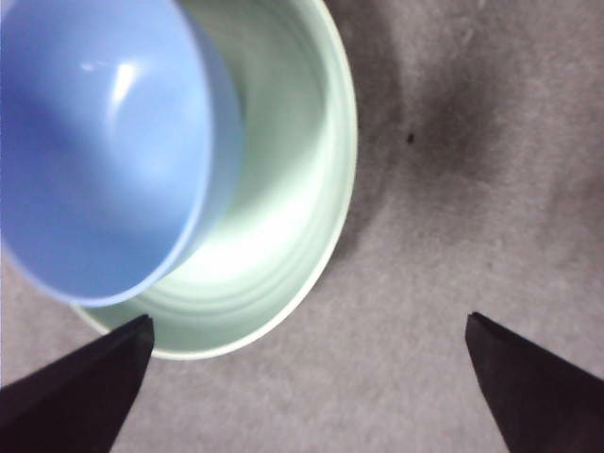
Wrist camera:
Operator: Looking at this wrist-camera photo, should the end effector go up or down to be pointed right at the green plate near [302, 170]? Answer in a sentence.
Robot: In the camera picture, the jaws need to travel toward the green plate near [302, 170] by going up.
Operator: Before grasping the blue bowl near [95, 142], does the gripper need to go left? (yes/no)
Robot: Yes
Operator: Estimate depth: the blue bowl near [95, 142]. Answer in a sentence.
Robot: The blue bowl near [95, 142] appears at a camera distance of 232mm.
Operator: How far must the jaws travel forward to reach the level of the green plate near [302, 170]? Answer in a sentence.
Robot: Projected onto the approach axis, the distance from the fingertips to the green plate near [302, 170] comes to 86mm.
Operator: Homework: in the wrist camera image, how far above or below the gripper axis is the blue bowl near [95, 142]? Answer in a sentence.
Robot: The TCP, moving up or down in the tool frame to center on the blue bowl near [95, 142], needs to go 30mm up.
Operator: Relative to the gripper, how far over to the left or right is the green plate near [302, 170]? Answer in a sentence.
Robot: Taken left-right from the claw, the green plate near [302, 170] is located 4mm to the left.
